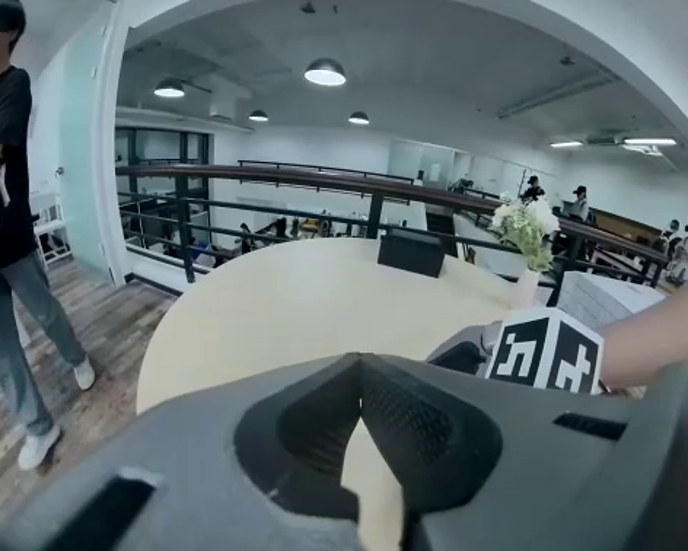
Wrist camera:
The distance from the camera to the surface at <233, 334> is 37 cm.
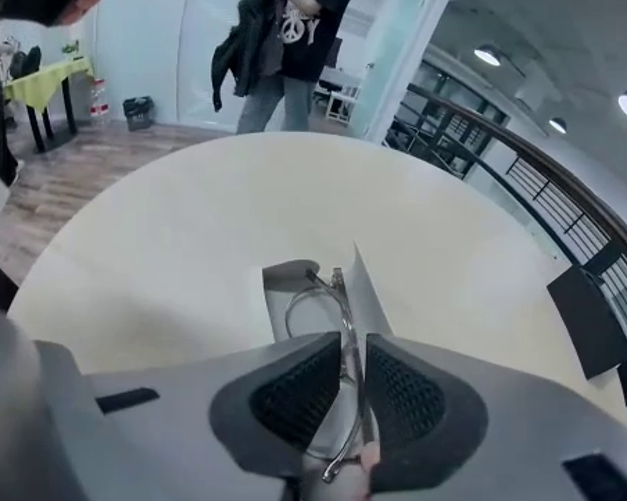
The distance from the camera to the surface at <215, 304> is 16 cm.
